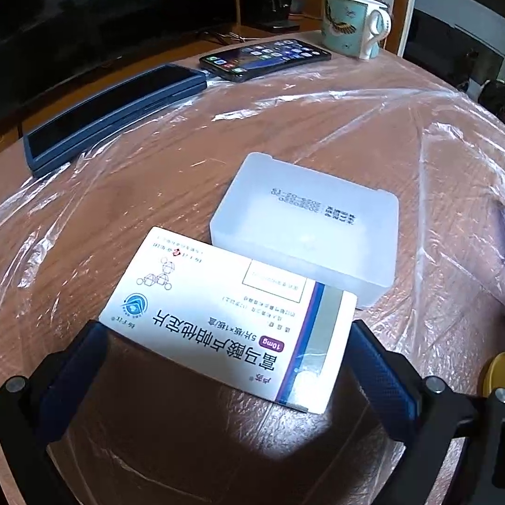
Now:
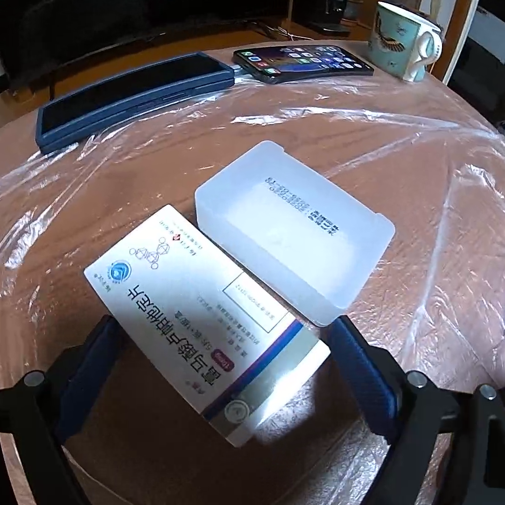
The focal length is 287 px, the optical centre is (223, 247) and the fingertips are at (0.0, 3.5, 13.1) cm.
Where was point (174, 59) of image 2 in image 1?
[142, 74]
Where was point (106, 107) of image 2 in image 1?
[90, 124]
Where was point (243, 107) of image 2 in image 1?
[220, 105]
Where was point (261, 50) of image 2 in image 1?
[224, 53]
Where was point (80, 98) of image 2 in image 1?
[62, 122]
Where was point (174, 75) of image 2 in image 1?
[149, 87]
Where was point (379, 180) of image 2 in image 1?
[357, 149]
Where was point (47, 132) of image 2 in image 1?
[38, 155]
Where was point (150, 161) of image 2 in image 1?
[144, 167]
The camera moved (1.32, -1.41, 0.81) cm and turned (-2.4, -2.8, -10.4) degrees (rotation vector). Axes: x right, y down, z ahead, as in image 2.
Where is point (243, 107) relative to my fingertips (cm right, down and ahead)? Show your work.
Match in image 1: (220, 105)
Lens distortion: large, but it mostly cancels out here
Without the rotation = (220, 105) rotated by (2.4, 2.8, 10.4) degrees = (261, 92)
Shift in x = 261 − 243 = 18 px
Pixels from centre = 261 − 223 = 38 px
Depth = (focal length × move right − pixels from centre × move ahead) ÷ shift = (287 × 1.32 − 38 × 0.81) ÷ 18 = (378.84 − 30.78) ÷ 18 = 348.06 ÷ 18 = 19.3 cm
Right of the camera ≈ 1.5 cm
Down from the camera ≈ -10.3 cm
From the fingertips = (right, down, depth) − fingertips = (1.5, -10.3, 19.3) − (0.0, 3.5, 13.1) = (1.5, -13.8, 6.2) cm
Between the fingers? no
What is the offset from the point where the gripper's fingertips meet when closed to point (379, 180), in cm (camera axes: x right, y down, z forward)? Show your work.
Match in image 1: (357, 149)
Lens distortion: too large to triangulate
Estimated depth ≈ 15.8 cm
Right of the camera ≈ 9.8 cm
Down from the camera ≈ -4.2 cm
From the fingertips = (right, down, depth) − fingertips = (9.8, -4.2, 15.8) − (0.0, 3.5, 13.1) = (9.8, -7.7, 2.7) cm
Between the fingers? no
